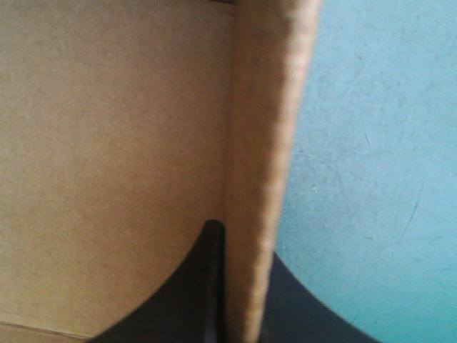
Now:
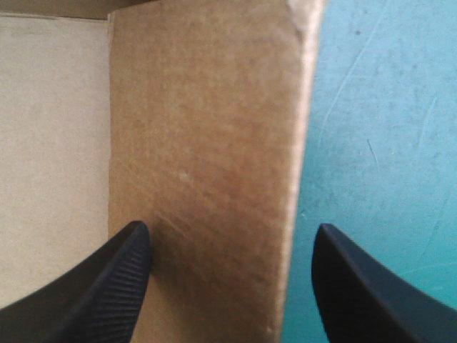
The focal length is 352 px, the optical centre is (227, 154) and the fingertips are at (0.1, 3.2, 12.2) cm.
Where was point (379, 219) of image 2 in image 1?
[373, 196]
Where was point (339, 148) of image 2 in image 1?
[344, 138]
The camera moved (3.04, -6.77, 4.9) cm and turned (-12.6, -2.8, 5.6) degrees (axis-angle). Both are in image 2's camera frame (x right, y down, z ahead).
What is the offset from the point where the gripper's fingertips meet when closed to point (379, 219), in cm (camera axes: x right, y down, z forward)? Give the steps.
Match in image 1: (373, 196)
Lens distortion: small
With the camera's turn undone = (373, 196) rotated by (12.6, 2.8, -5.6) degrees = (394, 103)
Shift in y = 103 - 219 = -116 px
Pixels from centre = 103 - 154 = -51 px
Depth = (focal length × move down - pixels from centre × move ahead) / shift = (352 × (-6.77) - (-51) × 4.9) / (-116) = (-2383.04 - (-249.9)) / (-116) = -2133.14 / (-116) = 18.4 cm
Right of the camera = (x - centre x) × depth / focal length = (379 - 227) × 18.4 / 352 = 7.9 cm
Down from the camera = (y - centre y) × depth / focal length = (219 - 154) × 18.4 / 352 = 3.4 cm
From the fingertips = (right, down, depth) - fingertips = (7.9, 3.4, 18.4) - (0.1, 3.2, 12.2) = (7.8, 0.2, 6.2) cm
If I closed now, would that point be between the fingertips? no
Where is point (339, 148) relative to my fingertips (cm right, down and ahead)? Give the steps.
Match in image 1: (344, 138)
Lens distortion: small
With the camera's turn undone = (344, 138) rotated by (12.6, 2.8, -5.6) degrees = (362, 44)
Shift in y = 44 - 148 = -104 px
Pixels from centre = 44 - 154 = -110 px
Depth = (focal length × move down - pixels from centre × move ahead) / shift = (352 × (-6.77) - (-110) × 4.9) / (-104) = (-2383.04 - (-539)) / (-104) = -1844.04 / (-104) = 17.7 cm
Right of the camera = (x - centre x) × depth / focal length = (339 - 227) × 17.7 / 352 = 5.6 cm
Down from the camera = (y - centre y) × depth / focal length = (148 - 154) × 17.7 / 352 = -0.3 cm
From the fingertips = (right, down, depth) - fingertips = (5.6, -0.3, 17.7) - (0.1, 3.2, 12.2) = (5.5, -3.5, 5.5) cm
If I closed now, would that point be between the fingertips? no
